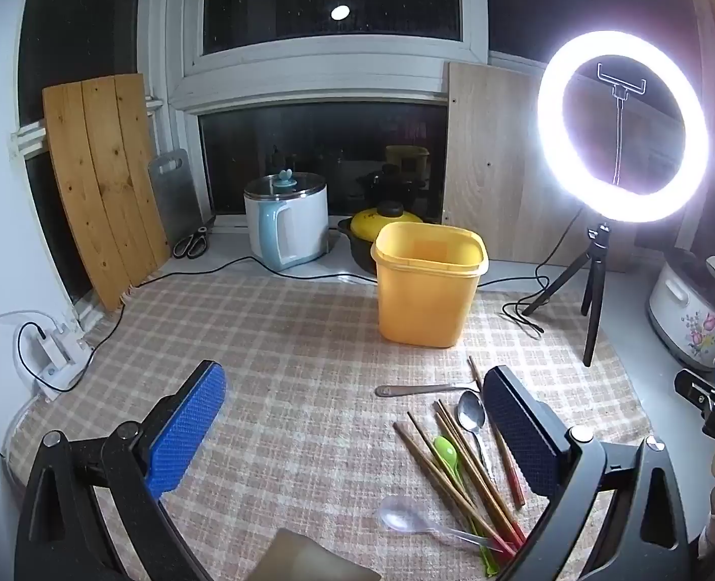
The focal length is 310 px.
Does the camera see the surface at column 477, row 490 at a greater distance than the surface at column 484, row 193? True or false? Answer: false
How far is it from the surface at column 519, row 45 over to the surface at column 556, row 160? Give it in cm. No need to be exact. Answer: 38 centimeters
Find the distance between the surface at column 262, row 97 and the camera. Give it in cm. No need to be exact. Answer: 56 centimeters
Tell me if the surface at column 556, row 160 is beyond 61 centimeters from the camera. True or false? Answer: false
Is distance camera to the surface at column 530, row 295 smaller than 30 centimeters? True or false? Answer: false
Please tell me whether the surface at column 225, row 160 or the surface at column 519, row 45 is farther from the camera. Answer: the surface at column 225, row 160
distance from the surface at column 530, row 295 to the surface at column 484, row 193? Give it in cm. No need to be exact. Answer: 22 centimeters
